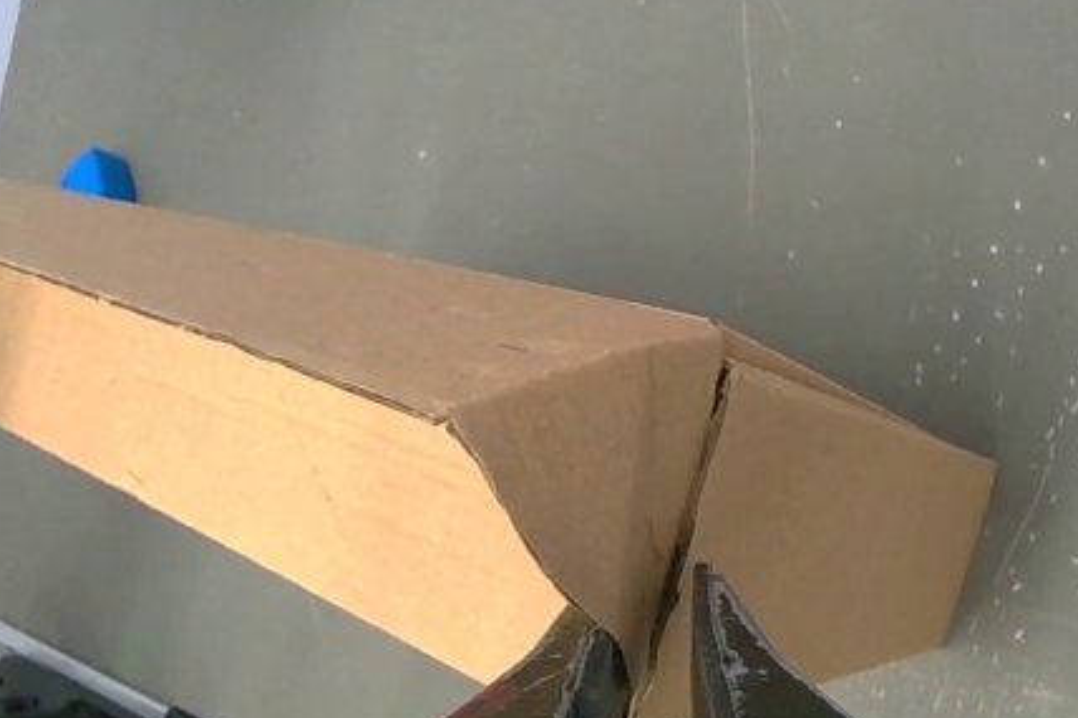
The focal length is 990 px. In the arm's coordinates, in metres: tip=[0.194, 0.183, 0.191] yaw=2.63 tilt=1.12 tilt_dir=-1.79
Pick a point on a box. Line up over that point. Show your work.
Box: pixel (565, 432)
Spot straight below the gripper: (851, 603)
Offset right in the picture ≈ -0.003 m
Offset up in the picture ≈ 0.021 m
Picture right, in the arm's axes = (cos(yaw), sin(yaw)) = (cos(2.63), sin(2.63)) = (-0.872, 0.490)
Picture up, in the arm's axes = (-sin(yaw), cos(yaw)) = (-0.490, -0.872)
Move = offset right × picture right + offset up × picture up = -0.003 × (-0.872, 0.490) + 0.021 × (-0.490, -0.872) = (-0.008, -0.020) m
New position = tip + move = (0.194, 0.183) + (-0.008, -0.020) = (0.186, 0.163) m
Length of the move = √((-0.008)² + (-0.020)²) = 0.022 m
Lined up already (within 0.02 m)? 0.022 ≥ 0.02, so no
